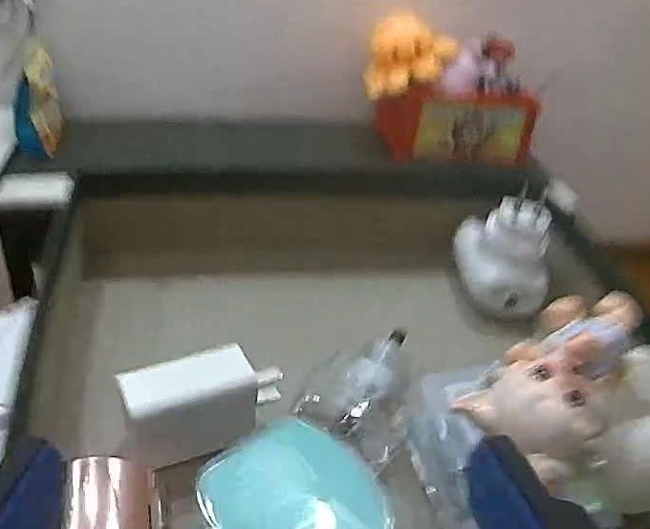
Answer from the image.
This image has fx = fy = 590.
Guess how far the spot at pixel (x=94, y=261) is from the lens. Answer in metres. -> I'd say 0.292 m.
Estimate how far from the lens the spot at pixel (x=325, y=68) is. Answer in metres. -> Maybe 1.254 m.
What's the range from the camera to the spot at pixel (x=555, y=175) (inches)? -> Roughly 60.6 in from the viewpoint.
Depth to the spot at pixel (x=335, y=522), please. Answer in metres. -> Somewhere near 0.162 m.
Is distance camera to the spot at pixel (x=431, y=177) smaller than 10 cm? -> No.
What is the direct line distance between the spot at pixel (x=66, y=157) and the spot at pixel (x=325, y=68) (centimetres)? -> Around 58.7 cm, point to point.
